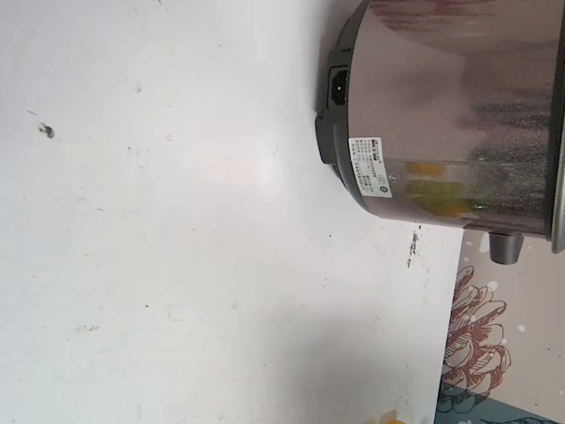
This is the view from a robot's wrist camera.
the surface at (x=380, y=111) behind the surface at (x=41, y=134) (depth)	4.9 in
the surface at (x=273, y=50) behind the surface at (x=25, y=335) (depth)	4.6 in
the surface at (x=511, y=352) behind the surface at (x=20, y=370) (depth)	23.8 in
